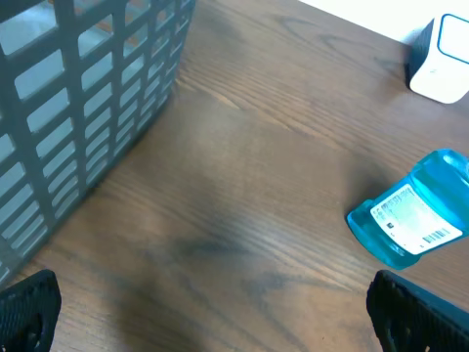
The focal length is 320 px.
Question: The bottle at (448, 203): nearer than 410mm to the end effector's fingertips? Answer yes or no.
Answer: Yes

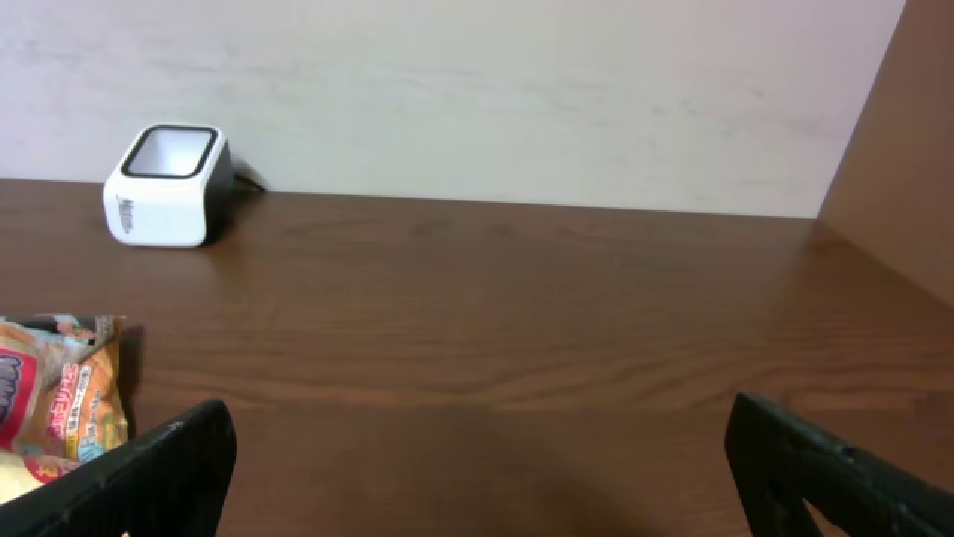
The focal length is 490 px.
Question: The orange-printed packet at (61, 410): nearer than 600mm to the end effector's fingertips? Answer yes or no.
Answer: Yes

